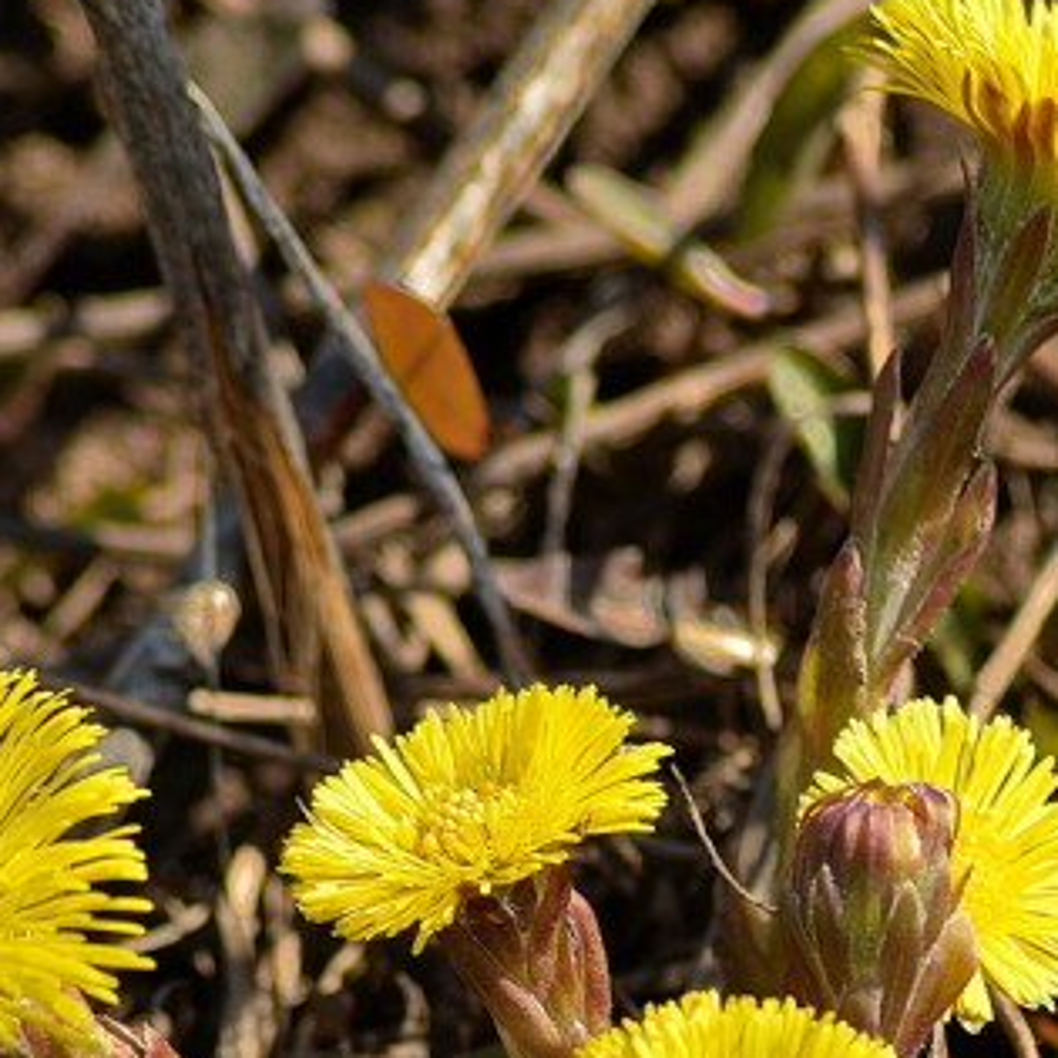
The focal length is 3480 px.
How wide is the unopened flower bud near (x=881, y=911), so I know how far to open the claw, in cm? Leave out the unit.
0.9
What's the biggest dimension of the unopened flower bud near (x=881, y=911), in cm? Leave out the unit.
1.4
